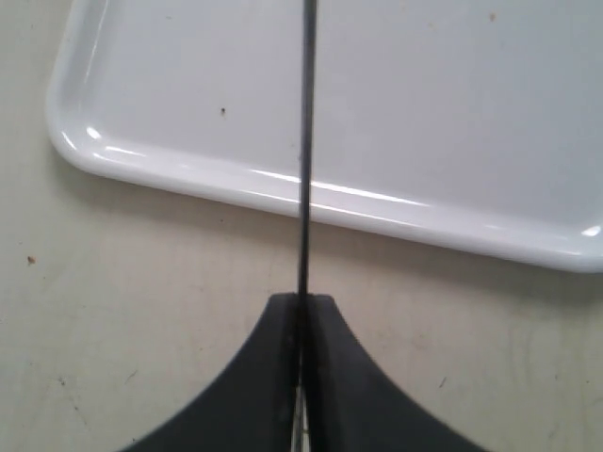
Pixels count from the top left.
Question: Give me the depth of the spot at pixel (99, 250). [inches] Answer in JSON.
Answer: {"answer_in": 8.0}

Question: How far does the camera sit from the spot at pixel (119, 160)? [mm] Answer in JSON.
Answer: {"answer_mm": 200}

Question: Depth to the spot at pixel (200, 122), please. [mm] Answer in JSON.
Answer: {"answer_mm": 206}

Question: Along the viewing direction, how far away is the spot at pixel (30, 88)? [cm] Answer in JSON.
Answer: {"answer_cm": 21.6}

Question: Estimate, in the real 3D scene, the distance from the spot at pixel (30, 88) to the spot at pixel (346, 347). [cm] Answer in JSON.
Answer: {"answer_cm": 20.1}

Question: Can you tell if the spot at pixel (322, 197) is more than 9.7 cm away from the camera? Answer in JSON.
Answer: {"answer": true}

